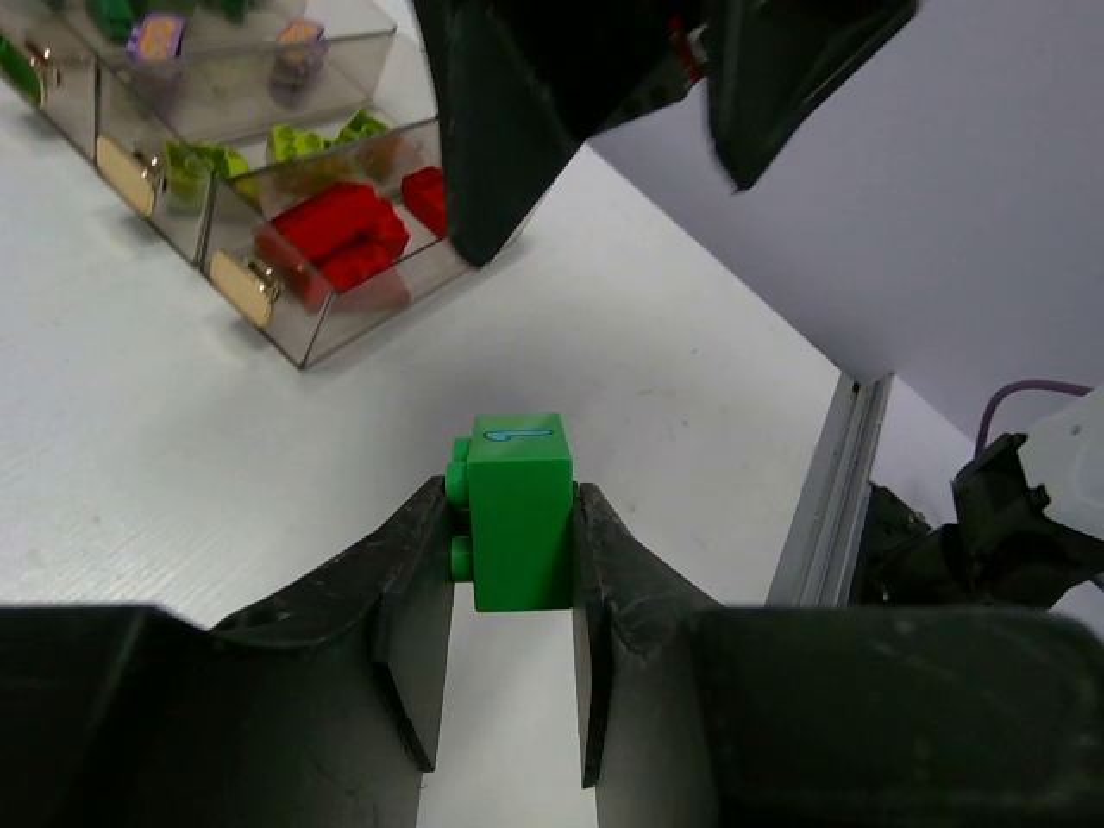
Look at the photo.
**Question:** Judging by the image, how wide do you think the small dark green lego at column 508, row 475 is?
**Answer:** Best guess: 0.7 inches.

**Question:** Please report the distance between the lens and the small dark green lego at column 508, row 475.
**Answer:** About 4.9 inches.

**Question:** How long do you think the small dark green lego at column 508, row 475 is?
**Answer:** close to 1.6 inches

